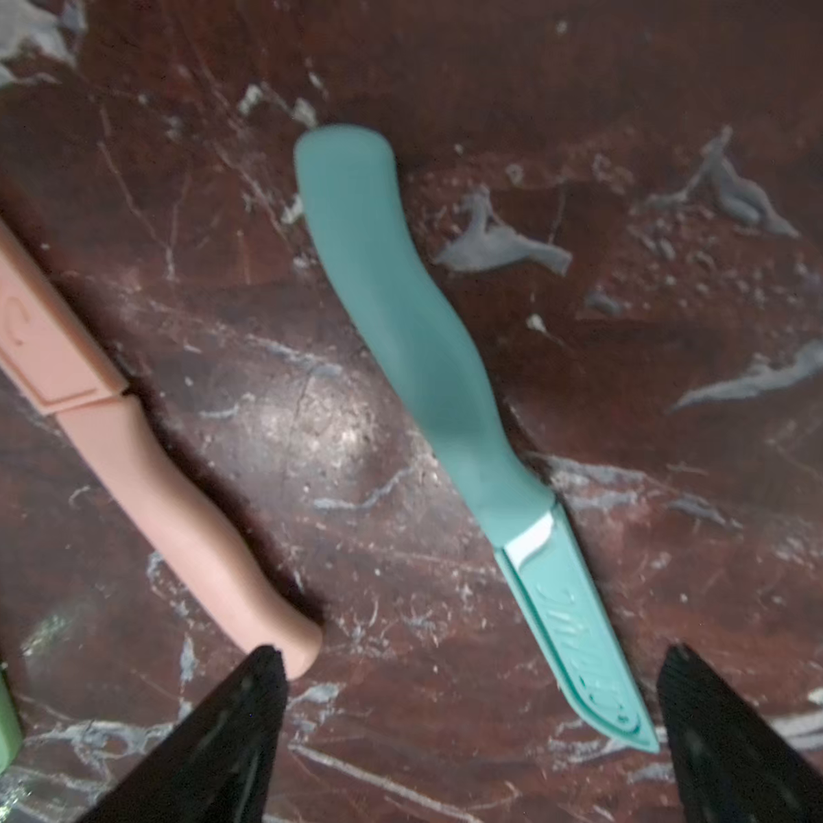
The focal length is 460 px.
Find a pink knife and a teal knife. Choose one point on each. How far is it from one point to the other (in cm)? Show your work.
Pink knife: at (92, 398), depth ≈ 10.5 cm
Teal knife: at (433, 370), depth ≈ 9.4 cm
Gap in the image plane ≈ 7.8 cm
Depth gap = 10.5 - 9.4 = 1.1 cm
Distance = √(gap in the image plane² + depth gap²) = √(7.8² + 1.1²) = 7.9 cm
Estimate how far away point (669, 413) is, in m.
0.10
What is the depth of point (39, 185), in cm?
9.4
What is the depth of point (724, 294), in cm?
9.0
